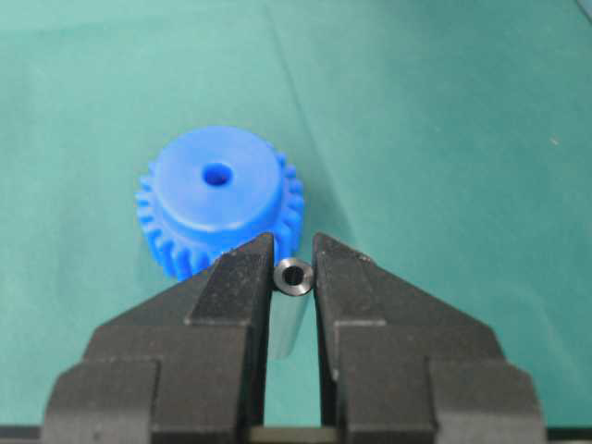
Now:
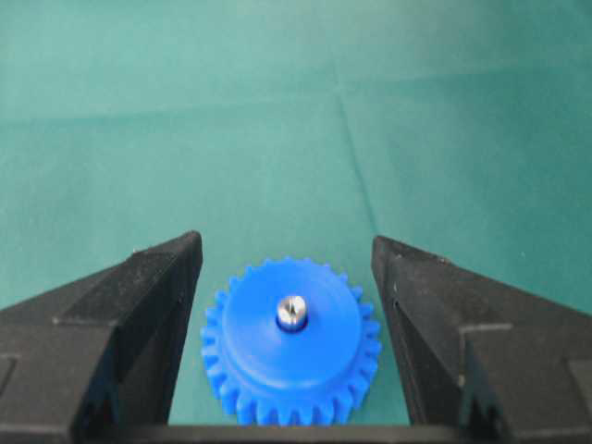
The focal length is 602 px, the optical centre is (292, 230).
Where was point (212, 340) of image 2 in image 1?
[146, 202]
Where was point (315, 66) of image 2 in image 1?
out of view
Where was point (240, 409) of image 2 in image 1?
[174, 258]
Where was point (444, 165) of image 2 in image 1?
[367, 57]
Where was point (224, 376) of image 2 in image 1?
[159, 231]
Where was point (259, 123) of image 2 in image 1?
[191, 29]
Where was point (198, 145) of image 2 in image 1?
[133, 51]
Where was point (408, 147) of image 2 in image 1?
[333, 44]
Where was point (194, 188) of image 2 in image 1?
[130, 87]
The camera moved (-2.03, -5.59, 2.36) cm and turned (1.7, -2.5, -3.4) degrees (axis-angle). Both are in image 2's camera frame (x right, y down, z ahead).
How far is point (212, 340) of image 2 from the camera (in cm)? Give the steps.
Match in image 1: (146, 202)
Lens distortion: small
Without the rotation = (146, 202) rotated by (-1.7, 2.5, 3.4) degrees = (175, 212)
Parallax in y = 212 - 340 = -128 px
Pixels from centre = 212 - 230 = -18 px
Depth = (focal length · move down - pixels from centre · move ahead) / parallax = (602 · (-5.59) - (-18) · 2.36) / (-128) = (-3365.18 - (-42.48)) / (-128) = -3322.7 / (-128) = 26.0 cm
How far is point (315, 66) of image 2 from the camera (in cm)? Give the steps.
Match in image 1: out of view, so can't triangulate
Depth ≈ 40.6 cm
